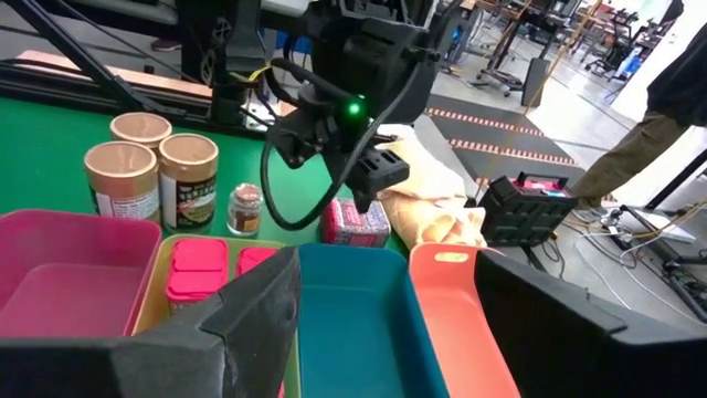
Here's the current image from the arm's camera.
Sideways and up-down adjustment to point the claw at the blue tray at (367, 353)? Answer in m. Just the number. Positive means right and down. (+0.000, +0.232)
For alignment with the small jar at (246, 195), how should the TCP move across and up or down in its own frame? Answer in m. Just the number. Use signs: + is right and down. (-0.144, +0.089)
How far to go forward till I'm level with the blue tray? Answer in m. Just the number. 0.206
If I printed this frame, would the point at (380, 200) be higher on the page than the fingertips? yes
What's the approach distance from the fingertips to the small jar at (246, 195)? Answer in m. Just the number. 0.310
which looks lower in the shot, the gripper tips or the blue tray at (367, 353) the blue tray at (367, 353)
